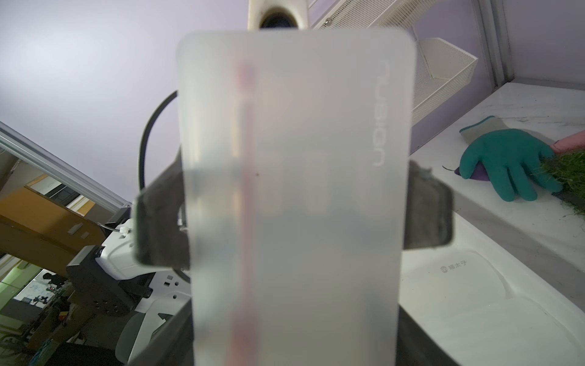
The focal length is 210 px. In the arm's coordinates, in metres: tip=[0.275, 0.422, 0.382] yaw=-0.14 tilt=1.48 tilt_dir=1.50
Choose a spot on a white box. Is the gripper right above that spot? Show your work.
White box: at (475, 285)
Spot straight below the gripper: (290, 295)
Error right in the image ≈ 0.097 m
Error up in the image ≈ 0.128 m
Image right, in the arm's axes = (cos(yaw), sin(yaw)) = (cos(-0.14), sin(-0.14)) = (0.990, -0.140)
Image up, in the arm's axes = (-sin(yaw), cos(yaw)) = (0.140, 0.990)
Move = error right * image right + error up * image up = 0.097 * (0.990, -0.140) + 0.128 * (0.140, 0.990) = (0.114, 0.113) m
Goal = tip + move = (0.275, 0.422) + (0.114, 0.113) = (0.389, 0.535) m
Length of the move = sqrt(0.114^2 + 0.113^2) = 0.161 m
Lined up (within 0.02 m)? 0.161 >= 0.02, so no
